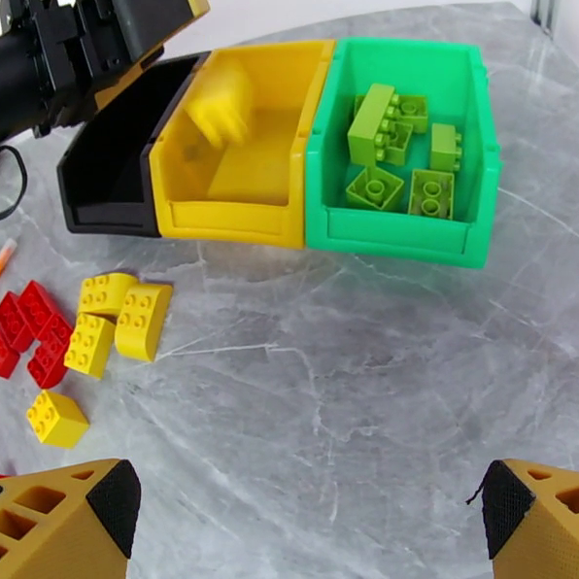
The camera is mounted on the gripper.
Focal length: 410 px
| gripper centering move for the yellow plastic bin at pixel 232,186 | left 6.6 cm, then up 0.3 cm |
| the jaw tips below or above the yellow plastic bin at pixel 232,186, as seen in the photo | below |
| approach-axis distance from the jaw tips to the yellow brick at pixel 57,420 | 12.0 cm |
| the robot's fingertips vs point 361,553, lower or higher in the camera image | higher |
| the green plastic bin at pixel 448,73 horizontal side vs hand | right |
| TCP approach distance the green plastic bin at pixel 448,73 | 28.3 cm |
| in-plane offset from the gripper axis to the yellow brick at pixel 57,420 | left 18.8 cm, then down 12.0 cm |
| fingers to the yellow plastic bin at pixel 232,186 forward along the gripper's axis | 29.0 cm |
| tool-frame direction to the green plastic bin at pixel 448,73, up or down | up |
